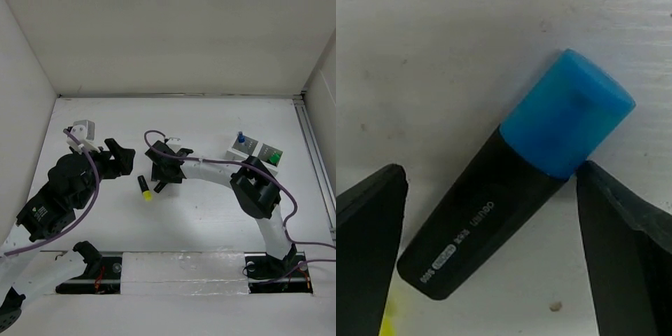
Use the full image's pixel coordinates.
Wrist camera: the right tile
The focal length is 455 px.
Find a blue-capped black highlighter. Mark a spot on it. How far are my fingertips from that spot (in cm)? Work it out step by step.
Where the fingertips would meet: at (491, 172), depth ≈ 14.9 cm
Blue-capped black highlighter: at (516, 179), depth ≈ 13.7 cm
Forward = object depth - fingertip depth = 13.7 - 14.9 = -1.2 cm
Right of the fingertips ≈ 0.8 cm
Down from the fingertips ≈ 0.1 cm
Straight-line distance = √(forward² + right² + down²) = √((-1.2)² + 0.8² + 0.1²) = 1.4 cm
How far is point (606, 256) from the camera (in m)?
0.104
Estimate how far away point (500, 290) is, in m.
0.172
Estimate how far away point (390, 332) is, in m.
0.186
